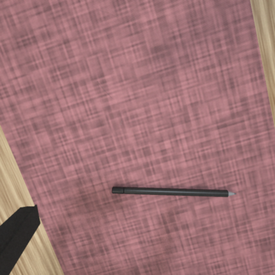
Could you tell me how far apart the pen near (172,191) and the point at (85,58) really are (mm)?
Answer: 177 mm
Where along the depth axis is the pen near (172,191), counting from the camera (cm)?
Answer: 23.3 cm
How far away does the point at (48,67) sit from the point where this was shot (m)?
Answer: 0.219 m
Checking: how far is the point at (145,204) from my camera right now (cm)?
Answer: 24.5 cm
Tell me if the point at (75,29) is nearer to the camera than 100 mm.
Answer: no
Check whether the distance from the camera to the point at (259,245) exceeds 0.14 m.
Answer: yes
